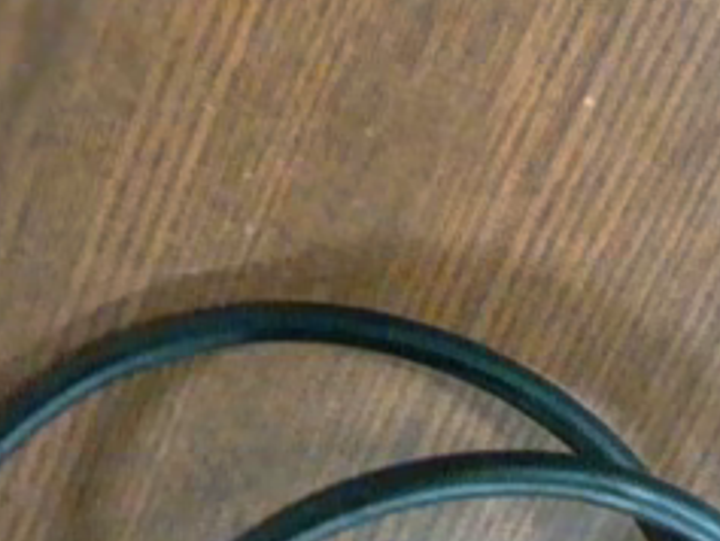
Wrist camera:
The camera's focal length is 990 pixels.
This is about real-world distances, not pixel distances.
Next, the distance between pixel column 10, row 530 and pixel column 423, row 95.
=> 0.088 m
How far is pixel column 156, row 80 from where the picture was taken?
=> 0.133 m
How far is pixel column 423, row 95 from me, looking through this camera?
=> 0.130 m
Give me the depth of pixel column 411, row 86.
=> 0.130 m
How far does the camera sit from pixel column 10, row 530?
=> 0.150 m
